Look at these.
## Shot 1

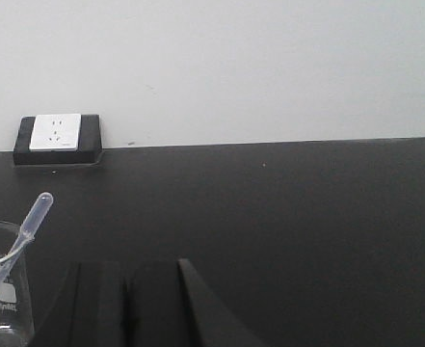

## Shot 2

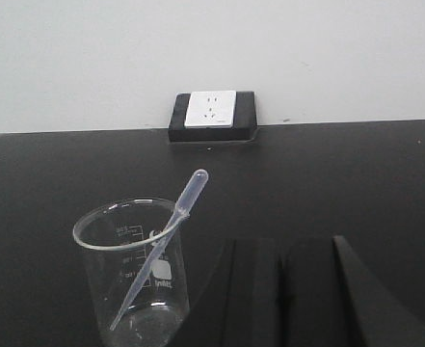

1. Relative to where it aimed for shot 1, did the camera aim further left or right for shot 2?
left
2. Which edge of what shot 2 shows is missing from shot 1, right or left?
left
